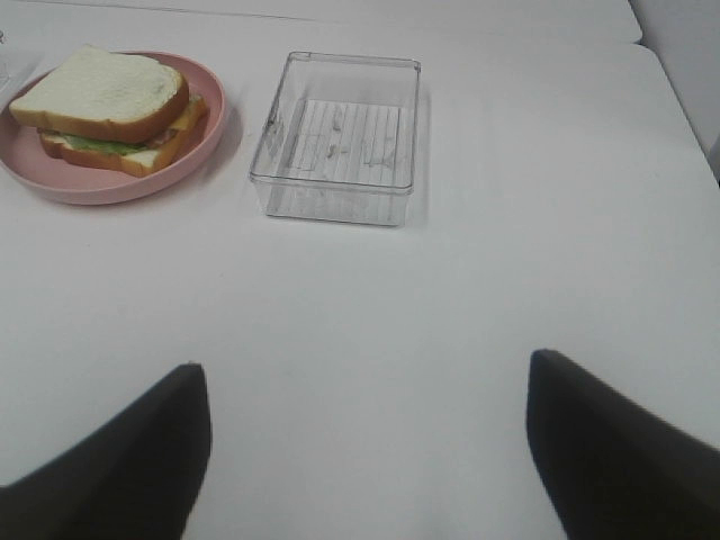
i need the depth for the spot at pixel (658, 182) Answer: 52.0 cm
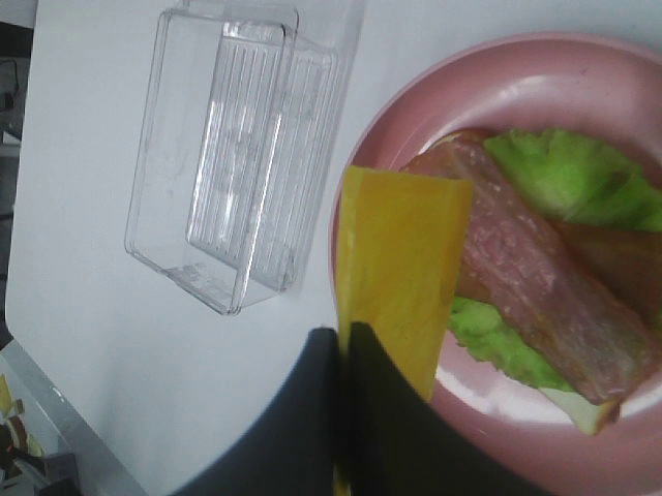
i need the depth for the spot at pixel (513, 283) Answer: 23.1 cm
